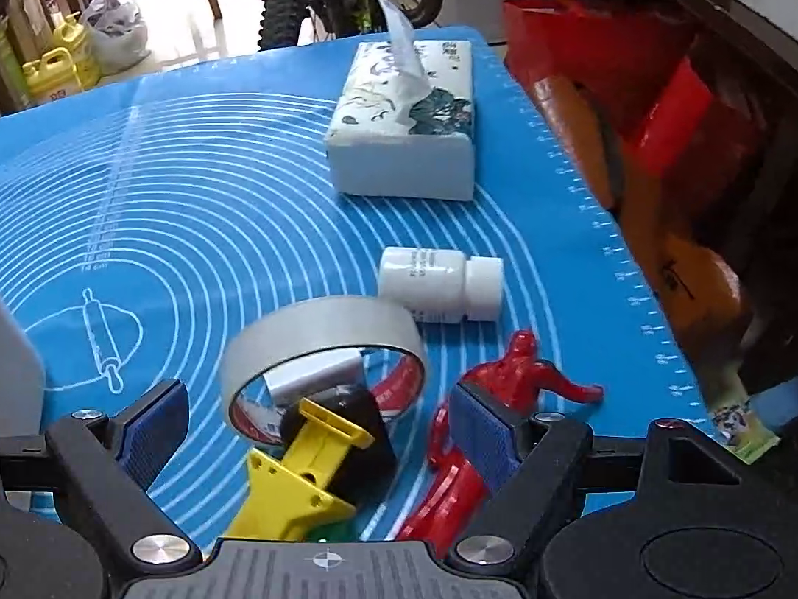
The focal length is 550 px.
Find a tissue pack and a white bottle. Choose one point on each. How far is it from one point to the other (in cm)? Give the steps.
Tissue pack: pixel (397, 139), depth ≈ 31.9 cm
White bottle: pixel (446, 286), depth ≈ 26.4 cm
Gap in the image plane ≈ 8.6 cm
Depth gap = 31.9 − 26.4 = 5.5 cm
Total distance = √(gap in the image plane² + depth gap²) = √(8.6² + 5.5²) = 10.2 cm
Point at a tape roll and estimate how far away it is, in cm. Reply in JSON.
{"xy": [311, 326], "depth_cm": 19.2}
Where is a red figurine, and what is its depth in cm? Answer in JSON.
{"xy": [515, 379], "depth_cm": 22.8}
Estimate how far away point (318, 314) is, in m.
0.195
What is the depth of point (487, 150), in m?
0.379
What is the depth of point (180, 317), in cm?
31.2
